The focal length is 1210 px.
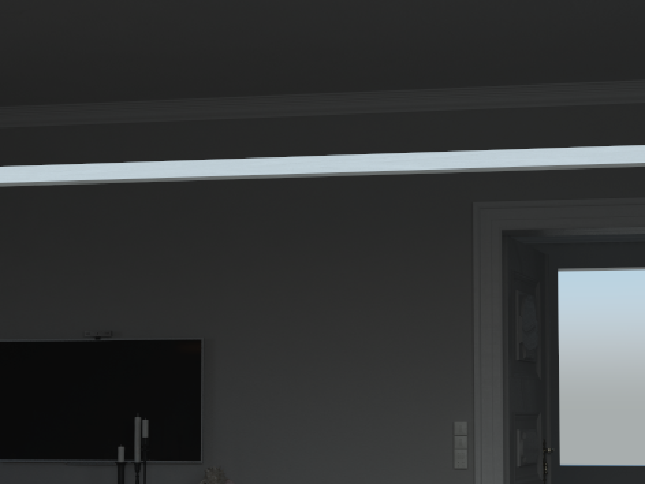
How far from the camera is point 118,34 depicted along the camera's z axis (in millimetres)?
5016

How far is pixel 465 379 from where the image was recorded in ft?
18.6

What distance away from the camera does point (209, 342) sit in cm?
590

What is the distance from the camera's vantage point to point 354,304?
5810mm

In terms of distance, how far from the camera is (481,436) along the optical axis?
5.59 metres

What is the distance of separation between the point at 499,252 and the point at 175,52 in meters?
1.75

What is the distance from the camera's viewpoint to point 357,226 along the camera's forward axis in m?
5.86

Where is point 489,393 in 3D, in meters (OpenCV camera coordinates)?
(0.78, 0.71, 5.62)

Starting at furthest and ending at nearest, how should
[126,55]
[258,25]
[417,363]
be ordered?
[417,363], [126,55], [258,25]

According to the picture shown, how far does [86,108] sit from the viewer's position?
611 cm

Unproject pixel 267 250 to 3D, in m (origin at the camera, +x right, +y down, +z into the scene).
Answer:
(-0.27, 0.05, 5.92)

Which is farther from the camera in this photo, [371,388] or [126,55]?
[371,388]

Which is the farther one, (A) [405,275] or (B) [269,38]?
(A) [405,275]

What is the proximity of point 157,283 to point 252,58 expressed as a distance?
130 cm

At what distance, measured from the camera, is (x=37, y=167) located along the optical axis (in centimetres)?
130

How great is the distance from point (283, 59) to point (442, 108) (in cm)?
91

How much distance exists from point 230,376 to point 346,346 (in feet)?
1.93

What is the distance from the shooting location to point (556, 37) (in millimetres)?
5034

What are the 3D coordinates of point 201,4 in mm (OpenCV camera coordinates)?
(-454, -886, 4653)

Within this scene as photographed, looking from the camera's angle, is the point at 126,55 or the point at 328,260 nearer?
the point at 126,55

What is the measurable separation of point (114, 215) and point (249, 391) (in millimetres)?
1118

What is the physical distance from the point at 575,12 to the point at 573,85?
1.01m

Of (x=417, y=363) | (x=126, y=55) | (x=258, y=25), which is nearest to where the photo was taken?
(x=258, y=25)
